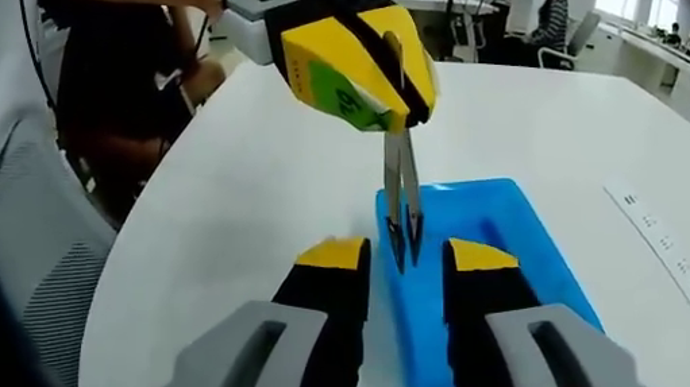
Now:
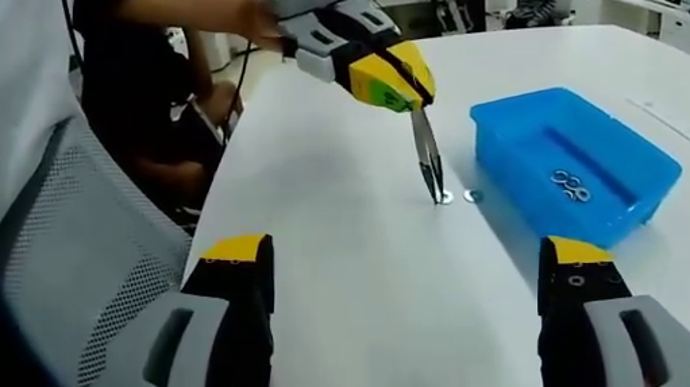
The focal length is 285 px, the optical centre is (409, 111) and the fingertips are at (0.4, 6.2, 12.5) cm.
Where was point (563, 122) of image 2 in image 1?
[503, 219]
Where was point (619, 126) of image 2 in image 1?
[554, 252]
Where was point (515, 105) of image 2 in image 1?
[453, 193]
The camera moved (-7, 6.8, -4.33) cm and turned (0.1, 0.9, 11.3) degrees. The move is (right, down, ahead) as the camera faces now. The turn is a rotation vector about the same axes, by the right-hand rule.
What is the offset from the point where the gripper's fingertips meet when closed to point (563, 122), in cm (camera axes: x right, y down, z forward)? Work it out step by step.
In image 1: (503, 219)
Lens distortion: too large to triangulate
Depth ≈ 27.9 cm
Right of the camera ≈ 16.8 cm
Down from the camera ≈ 1.1 cm
From the fingertips = (right, down, depth) − fingertips = (16.8, 1.1, 27.9) − (0.4, 6.2, 12.5) = (16.4, -5.1, 15.4) cm
Is that point where the fingertips would close? no
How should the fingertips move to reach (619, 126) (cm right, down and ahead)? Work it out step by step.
In image 1: (554, 252)
Lens distortion: too large to triangulate
Depth ≈ 20.8 cm
Right of the camera ≈ 19.0 cm
Down from the camera ≈ 1.3 cm
From the fingertips = (right, down, depth) − fingertips = (19.0, 1.3, 20.8) − (0.4, 6.2, 12.5) = (18.6, -4.9, 8.3) cm
Is that point where the fingertips would close? no
